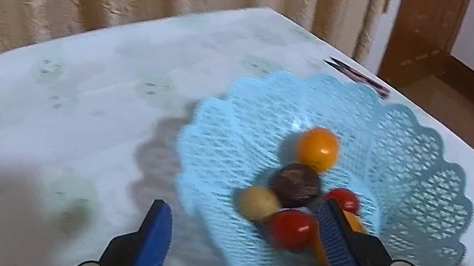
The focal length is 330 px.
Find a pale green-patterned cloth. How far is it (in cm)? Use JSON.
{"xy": [38, 153], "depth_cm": 25.4}
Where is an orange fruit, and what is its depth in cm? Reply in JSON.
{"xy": [318, 143], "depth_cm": 25.9}
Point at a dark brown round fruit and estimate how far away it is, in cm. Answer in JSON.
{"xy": [294, 184], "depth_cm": 23.2}
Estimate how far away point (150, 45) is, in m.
0.414
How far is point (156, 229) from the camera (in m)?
0.097
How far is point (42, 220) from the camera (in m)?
0.206
